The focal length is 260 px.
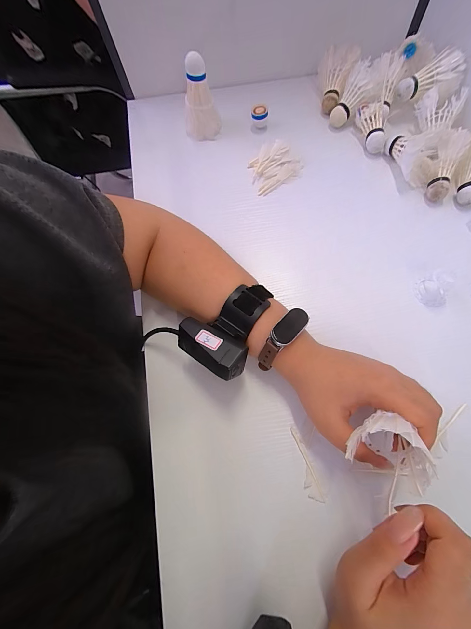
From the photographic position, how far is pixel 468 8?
44.7 centimetres

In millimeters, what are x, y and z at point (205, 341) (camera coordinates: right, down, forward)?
(-24, 28, 238)

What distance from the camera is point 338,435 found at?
0.20 meters

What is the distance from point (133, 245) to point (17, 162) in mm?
91

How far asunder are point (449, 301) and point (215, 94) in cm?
50.6

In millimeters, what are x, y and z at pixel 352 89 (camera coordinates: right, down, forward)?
(182, -329, 416)

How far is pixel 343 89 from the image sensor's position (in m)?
0.43

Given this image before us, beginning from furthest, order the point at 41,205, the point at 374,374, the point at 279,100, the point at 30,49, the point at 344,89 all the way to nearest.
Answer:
1. the point at 30,49
2. the point at 279,100
3. the point at 344,89
4. the point at 41,205
5. the point at 374,374

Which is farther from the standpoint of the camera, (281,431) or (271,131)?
(271,131)

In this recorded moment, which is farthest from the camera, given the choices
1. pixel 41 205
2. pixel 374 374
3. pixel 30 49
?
pixel 30 49

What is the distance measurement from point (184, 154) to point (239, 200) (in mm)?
121

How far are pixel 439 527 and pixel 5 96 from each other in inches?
47.28

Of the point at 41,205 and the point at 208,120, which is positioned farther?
the point at 208,120

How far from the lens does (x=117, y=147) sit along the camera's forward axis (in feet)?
3.02

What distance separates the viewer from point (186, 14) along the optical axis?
1.818 feet

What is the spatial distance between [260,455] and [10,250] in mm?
261

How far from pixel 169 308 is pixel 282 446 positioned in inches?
7.76

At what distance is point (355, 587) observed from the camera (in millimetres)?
139

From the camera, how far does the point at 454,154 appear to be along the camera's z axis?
344 millimetres

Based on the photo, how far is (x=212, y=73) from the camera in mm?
649

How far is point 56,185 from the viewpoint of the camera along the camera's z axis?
9.20 inches

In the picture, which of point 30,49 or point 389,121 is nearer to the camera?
point 389,121

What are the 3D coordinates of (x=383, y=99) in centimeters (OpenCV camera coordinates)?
(22.0, -30.5, 39.8)
